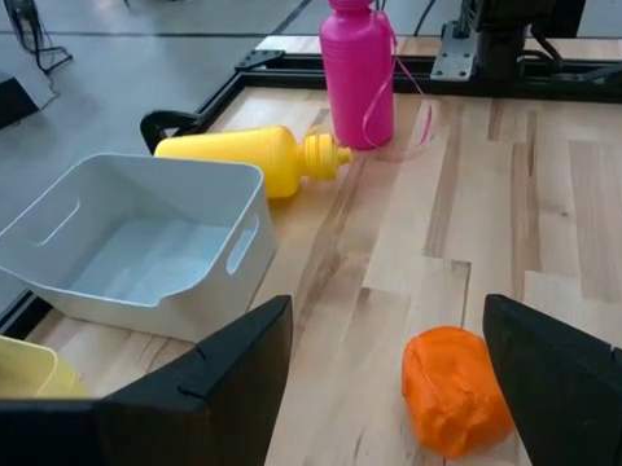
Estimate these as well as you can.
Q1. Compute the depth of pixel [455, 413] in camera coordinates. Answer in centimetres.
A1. 21.6 centimetres

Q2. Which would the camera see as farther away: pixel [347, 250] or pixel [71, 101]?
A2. pixel [71, 101]

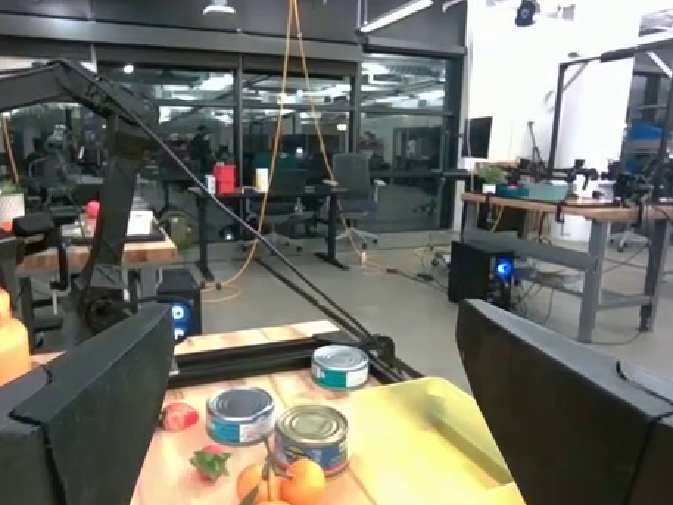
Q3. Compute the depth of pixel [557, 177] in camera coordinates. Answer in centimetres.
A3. 364.1 centimetres

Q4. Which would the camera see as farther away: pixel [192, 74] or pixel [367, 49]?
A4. pixel [367, 49]

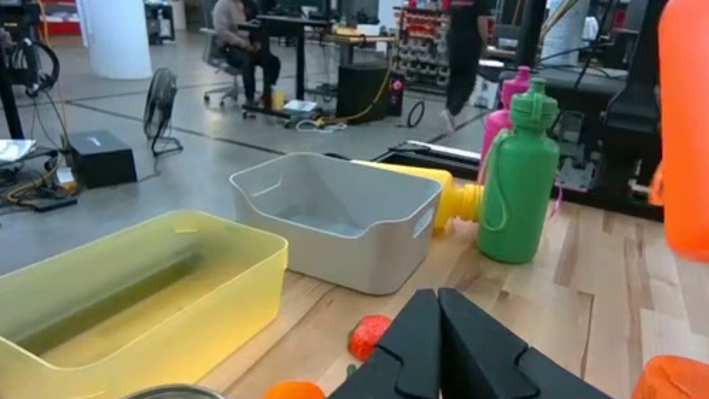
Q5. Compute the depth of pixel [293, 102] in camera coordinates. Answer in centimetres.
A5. 503.0 centimetres

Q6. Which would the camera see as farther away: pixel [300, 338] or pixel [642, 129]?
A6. pixel [642, 129]

